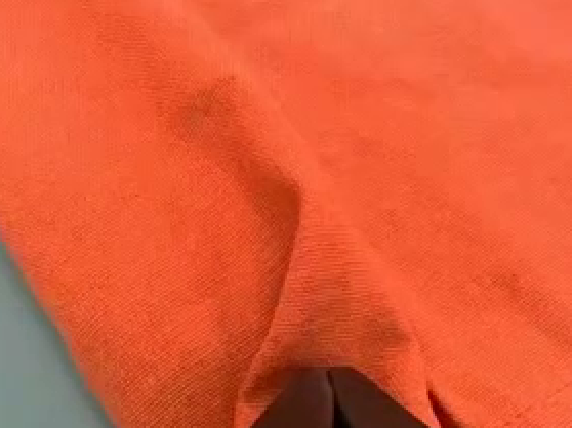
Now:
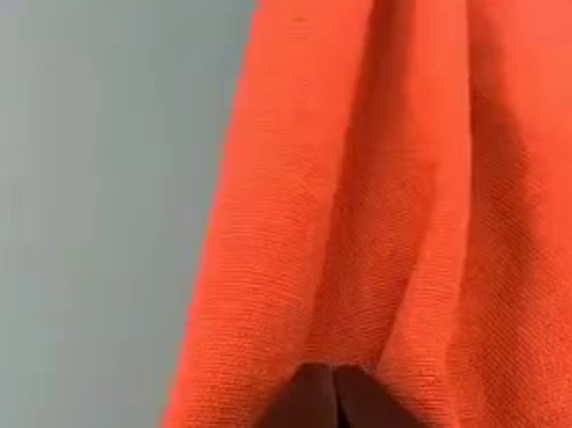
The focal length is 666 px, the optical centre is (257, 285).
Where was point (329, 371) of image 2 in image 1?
on the gripper
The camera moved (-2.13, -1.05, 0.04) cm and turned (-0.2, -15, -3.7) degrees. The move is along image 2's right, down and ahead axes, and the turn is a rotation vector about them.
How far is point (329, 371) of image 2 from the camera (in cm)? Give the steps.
Match in image 1: it moves with the camera, so can't triangulate
Depth ≈ 10.3 cm
